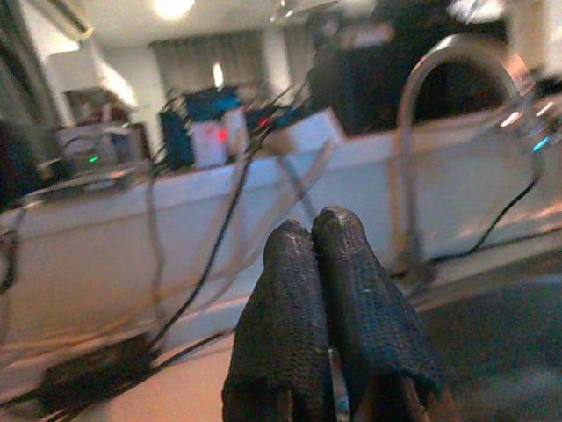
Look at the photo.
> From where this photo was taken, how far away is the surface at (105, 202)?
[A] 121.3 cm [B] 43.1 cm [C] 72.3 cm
B
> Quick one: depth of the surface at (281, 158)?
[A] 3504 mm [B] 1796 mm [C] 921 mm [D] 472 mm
D
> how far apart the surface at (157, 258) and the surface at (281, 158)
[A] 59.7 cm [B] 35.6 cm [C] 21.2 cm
C
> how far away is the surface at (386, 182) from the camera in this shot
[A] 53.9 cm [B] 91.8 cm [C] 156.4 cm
A
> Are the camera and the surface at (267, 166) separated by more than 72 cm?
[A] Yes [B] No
B
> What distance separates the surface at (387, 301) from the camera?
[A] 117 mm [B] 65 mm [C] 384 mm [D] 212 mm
B
